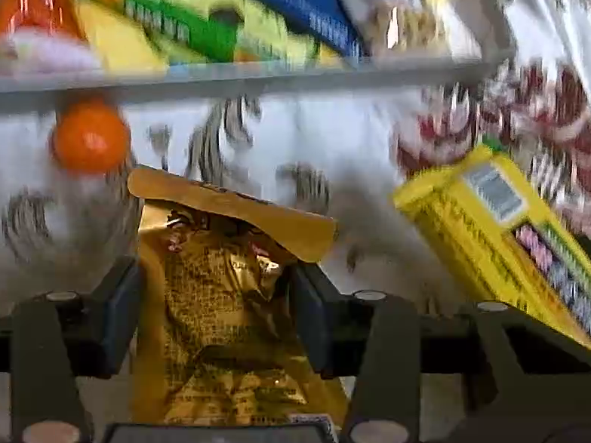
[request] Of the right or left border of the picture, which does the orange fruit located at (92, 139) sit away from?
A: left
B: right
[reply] B
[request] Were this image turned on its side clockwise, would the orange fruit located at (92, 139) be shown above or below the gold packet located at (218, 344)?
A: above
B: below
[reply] A
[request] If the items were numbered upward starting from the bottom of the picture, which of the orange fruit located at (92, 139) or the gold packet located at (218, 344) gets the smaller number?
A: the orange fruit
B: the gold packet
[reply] B
